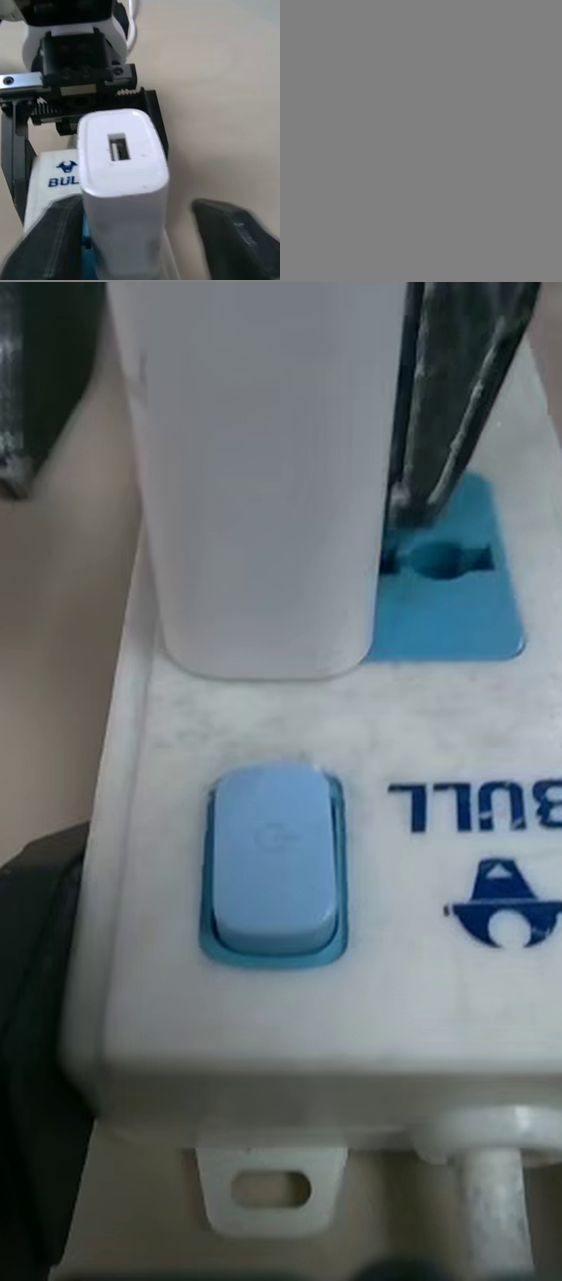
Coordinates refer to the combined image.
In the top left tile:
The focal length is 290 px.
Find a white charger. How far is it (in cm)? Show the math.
Pixel: (122, 192)
Endpoints: (83, 203), (167, 189)
Size in the image = sqrt((167 - 83)^2 + (203 - 189)^2) = 85 px
True size ≈ 2.3 cm
Depth = focal length * true size / size in the image = 290 * 2.3 / 85 = 7.8 cm
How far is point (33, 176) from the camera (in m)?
0.132
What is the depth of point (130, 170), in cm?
8.1
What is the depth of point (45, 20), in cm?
15.0
